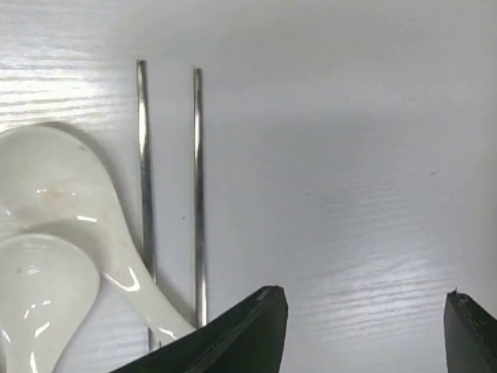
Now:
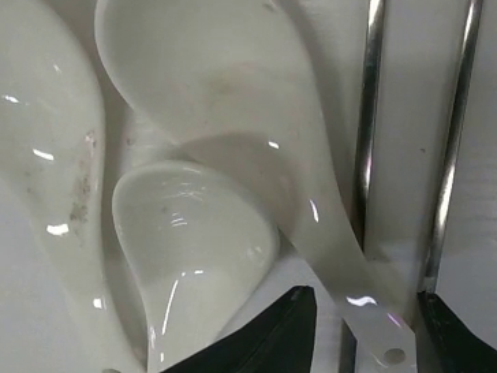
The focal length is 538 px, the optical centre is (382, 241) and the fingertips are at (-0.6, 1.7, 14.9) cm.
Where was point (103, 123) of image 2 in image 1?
out of view
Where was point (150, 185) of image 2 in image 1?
[13, 249]
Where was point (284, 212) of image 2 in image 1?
[101, 262]
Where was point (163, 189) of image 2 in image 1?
[22, 251]
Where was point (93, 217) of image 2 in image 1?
out of view
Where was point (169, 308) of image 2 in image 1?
[23, 337]
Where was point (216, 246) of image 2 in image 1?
[58, 285]
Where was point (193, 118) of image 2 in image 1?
[37, 212]
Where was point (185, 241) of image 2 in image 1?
[37, 285]
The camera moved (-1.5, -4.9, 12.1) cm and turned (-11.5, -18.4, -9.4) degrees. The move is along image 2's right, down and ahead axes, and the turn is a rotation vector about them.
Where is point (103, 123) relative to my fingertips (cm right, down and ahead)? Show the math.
Same point in image 1: out of view, so can't triangulate
Depth ≈ 13.4 cm
Right of the camera = (x - centre x) * depth / focal length = (103 - 382) * 13.4 / 538 = -6.9 cm
Down from the camera = (y - centre y) * depth / focal length = (123 - 241) * 13.4 / 538 = -2.9 cm
From the fingertips = (right, down, depth) - fingertips = (-6.9, -2.9, 13.4) - (-0.6, 1.7, 14.9) = (-6.3, -4.6, -1.5) cm
Would closing now pinch that exact spot? no
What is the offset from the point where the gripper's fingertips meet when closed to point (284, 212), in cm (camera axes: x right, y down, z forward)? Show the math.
Same point in image 1: (101, 262)
Lens distortion: small
With the camera's turn undone = (101, 262) rotated by (11.5, 18.4, 9.4) degrees = (301, 127)
Disparity in y = 127 - 212 = -85 px
Pixels from centre = 127 - 241 = -114 px
Depth = (focal length * move down - pixels from centre * move ahead) / disparity = (538 * (-4.9) - (-114) * 12.1) / (-85) = (-2636.2 - (-1379.4)) / (-85) = -1256.8 / (-85) = 14.8 cm
Right of the camera = (x - centre x) * depth / focal length = (284 - 382) * 14.8 / 538 = -2.7 cm
Down from the camera = (y - centre y) * depth / focal length = (212 - 241) * 14.8 / 538 = -0.8 cm
From the fingertips = (right, down, depth) - fingertips = (-2.7, -0.8, 14.8) - (-0.6, 1.7, 14.9) = (-2.1, -2.5, -0.1) cm
Would closing now pinch that exact spot? no
